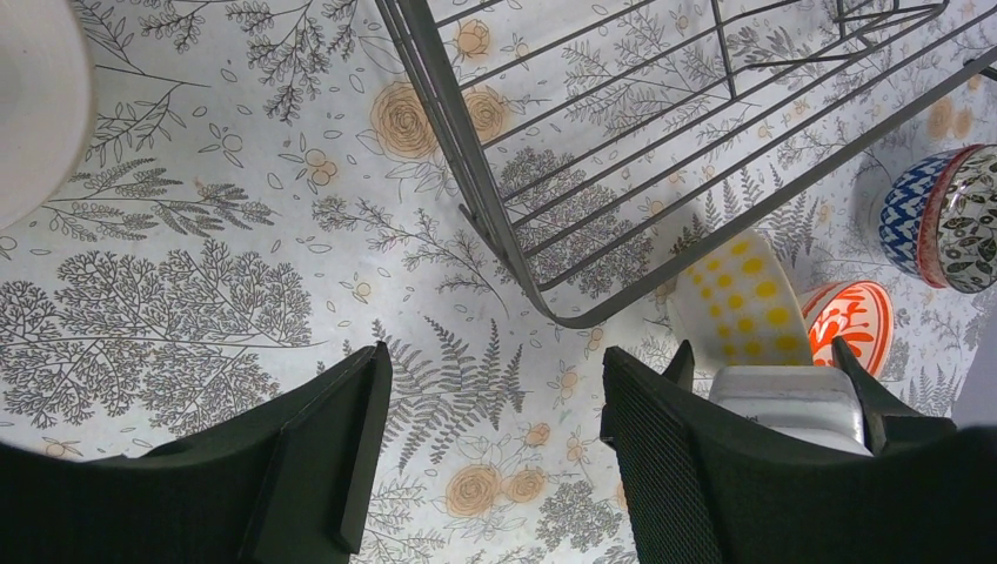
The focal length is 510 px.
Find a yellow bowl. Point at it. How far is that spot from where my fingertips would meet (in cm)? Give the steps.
Where the fingertips would meet: at (493, 351), depth ≈ 14.9 cm
Yellow bowl: at (731, 306), depth ≈ 28.8 cm
Forward = object depth − fingertip depth = 28.8 − 14.9 = 13.9 cm
Right of the fingertips ≈ 13.4 cm
Down from the fingertips ≈ -0.8 cm
Straight-line distance = √(forward² + right² + down²) = √(13.9² + 13.4² + (-0.8)²) = 19.3 cm
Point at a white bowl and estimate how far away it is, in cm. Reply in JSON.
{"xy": [46, 69], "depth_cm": 15.9}
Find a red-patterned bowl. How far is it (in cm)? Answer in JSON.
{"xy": [867, 308], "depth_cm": 40.4}
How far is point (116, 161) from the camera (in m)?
0.216
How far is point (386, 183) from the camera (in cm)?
26.7
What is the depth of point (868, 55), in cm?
40.0
